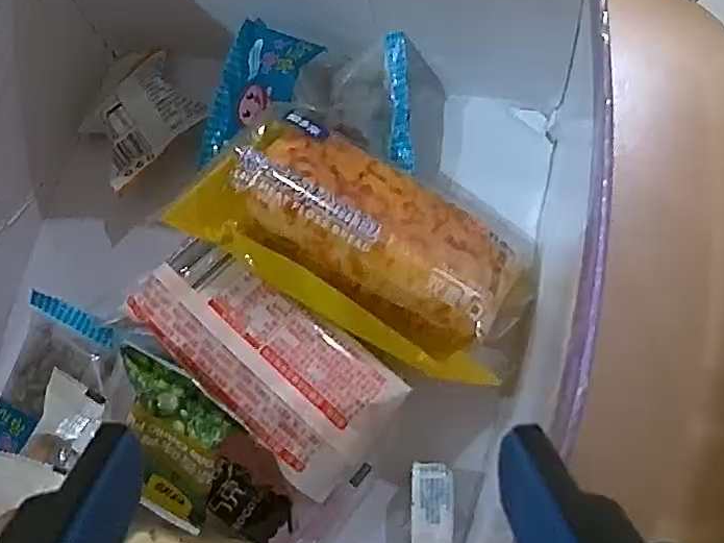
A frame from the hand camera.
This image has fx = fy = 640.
Query: If each object's y is its pixel distance from the top edge of the image, which is nearer zero, the blue packet seen at 261,64 or the tan chair seat seen at 690,341?
(a) the tan chair seat (b) the blue packet
Result: (b) the blue packet
Query: Sliding a ruler held flat across the picture from its bottom edge upward, which of the blue packet seen at 261,64 or the tan chair seat seen at 690,341 does the ruler reach first?
(a) the tan chair seat (b) the blue packet
Result: (a) the tan chair seat
Query: After a horizontal mirror of the image, is the tan chair seat seen at 690,341 found to the left or right of the red-and-white packet seen at 302,389?
(a) left (b) right
Result: (a) left
Query: Suppose someone pokes the tan chair seat seen at 690,341 so it slides right in the picture; does it go away from the centre or toward the centre of the frame?
(a) away from the centre (b) toward the centre
Result: (a) away from the centre
